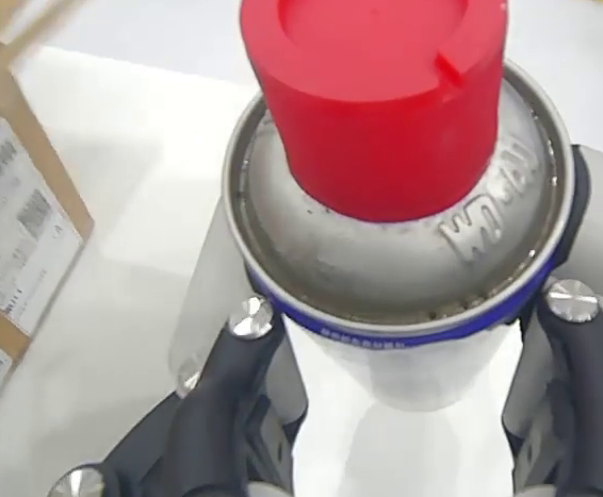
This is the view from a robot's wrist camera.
Prompt: What's the depth of the can located at (396, 276) in this frame? Measure in centimeters. Just the number.
Response: 8.6

Prompt: Check whether the distance from the camera to the spot at pixel (292, 30) is below 11 cm. Return a boolean.
Response: true

Prompt: Which object, the spot at pixel (20, 102) or the spot at pixel (442, 215), has more distance to the camera?
Response: spot at pixel (20, 102)

Prompt: I'm wondering how far the spot at pixel (501, 401) is from the spot at pixel (79, 427). Measure in centimeters. Just the number.
Response: 26.1

Prompt: Tell me the distance from the viewpoint to the spot at pixel (299, 235). Measure in centimeters. Just the number.
Response: 9.1

